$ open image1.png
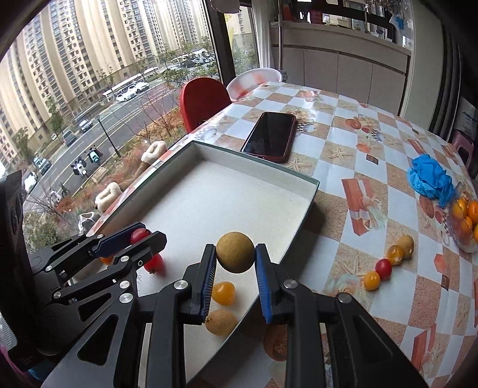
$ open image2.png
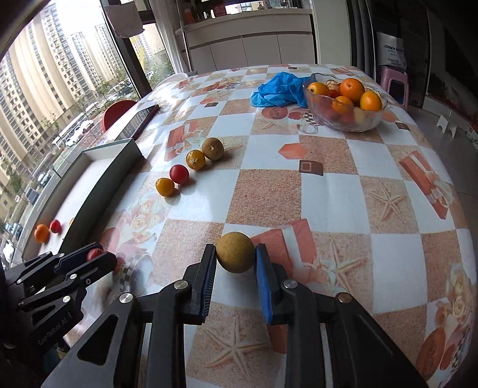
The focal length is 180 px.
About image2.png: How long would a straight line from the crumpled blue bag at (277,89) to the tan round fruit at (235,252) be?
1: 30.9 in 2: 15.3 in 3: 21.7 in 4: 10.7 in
4
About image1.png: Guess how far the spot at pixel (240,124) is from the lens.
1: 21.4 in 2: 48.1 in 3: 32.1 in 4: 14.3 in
4
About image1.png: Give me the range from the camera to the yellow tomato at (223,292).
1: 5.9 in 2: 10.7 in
1
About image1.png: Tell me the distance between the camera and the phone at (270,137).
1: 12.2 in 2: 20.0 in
1
